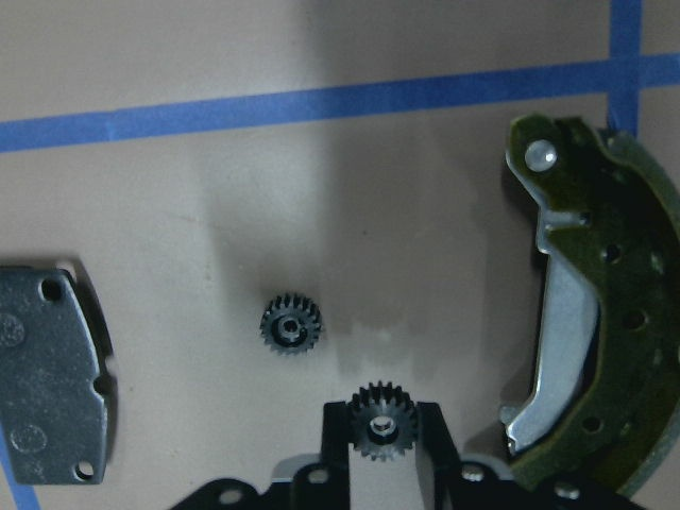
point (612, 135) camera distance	138 mm.
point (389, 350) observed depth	189 mm.
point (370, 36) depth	158 mm.
